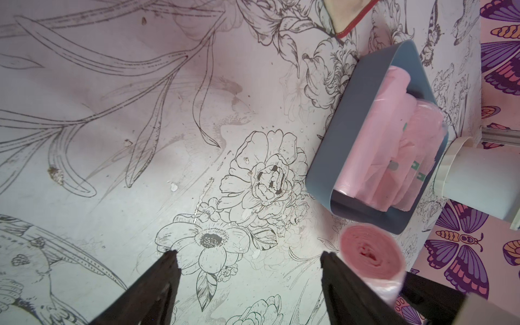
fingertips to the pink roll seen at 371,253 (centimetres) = 14.3
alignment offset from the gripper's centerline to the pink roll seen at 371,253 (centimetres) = 11.4 right, 6.6 down
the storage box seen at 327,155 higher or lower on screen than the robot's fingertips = higher
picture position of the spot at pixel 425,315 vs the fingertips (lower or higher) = lower
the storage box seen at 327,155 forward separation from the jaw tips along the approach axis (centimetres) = 12.1
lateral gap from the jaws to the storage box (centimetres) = 8.4 right
